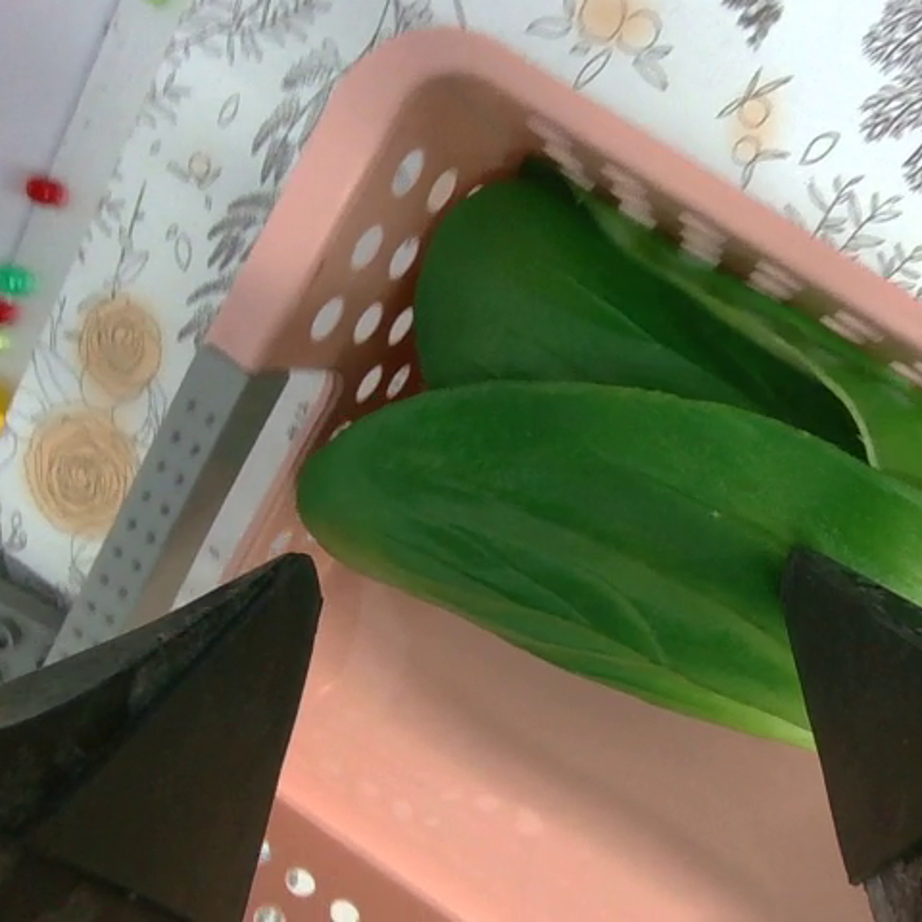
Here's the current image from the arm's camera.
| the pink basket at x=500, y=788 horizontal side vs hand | Left |
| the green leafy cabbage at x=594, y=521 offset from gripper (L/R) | Right: 8 mm |
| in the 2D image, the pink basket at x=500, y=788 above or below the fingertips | Below |
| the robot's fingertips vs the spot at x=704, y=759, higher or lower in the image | Higher |
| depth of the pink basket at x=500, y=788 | 232 mm |
